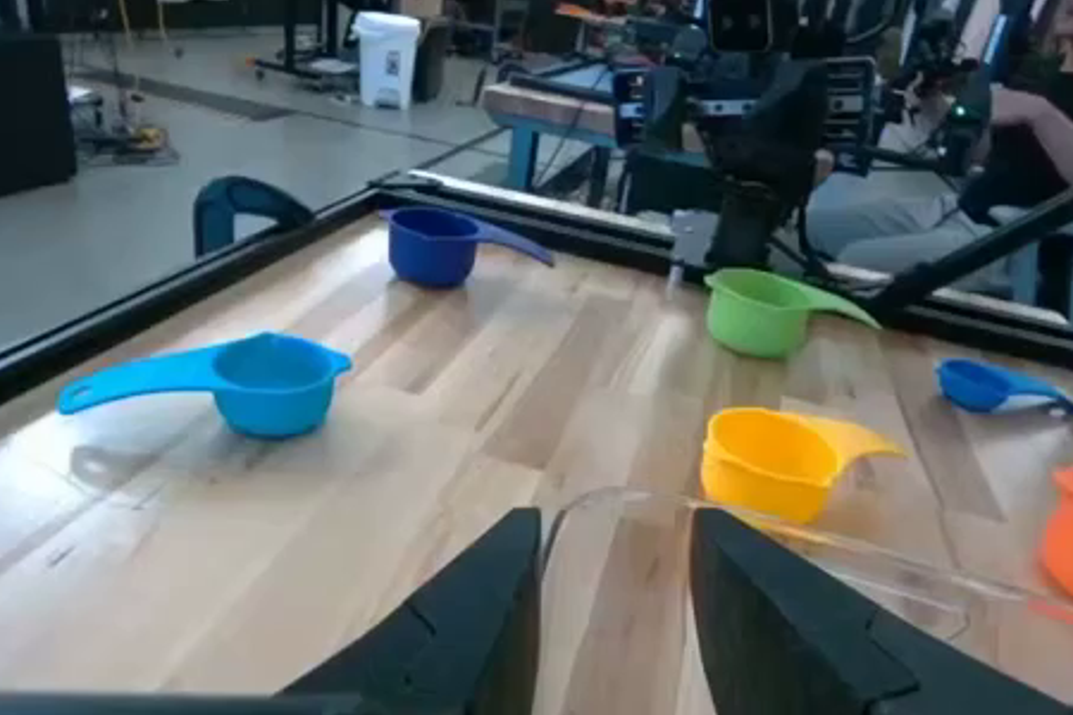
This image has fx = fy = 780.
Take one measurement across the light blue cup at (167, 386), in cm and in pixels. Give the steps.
True size ≈ 13.0 cm
Edge pixels: (65, 386), (332, 386)
Size in pixels = 332 - 65 = 267 px
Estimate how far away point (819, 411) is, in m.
0.544
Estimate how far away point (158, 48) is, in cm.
548.6
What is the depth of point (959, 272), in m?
0.687
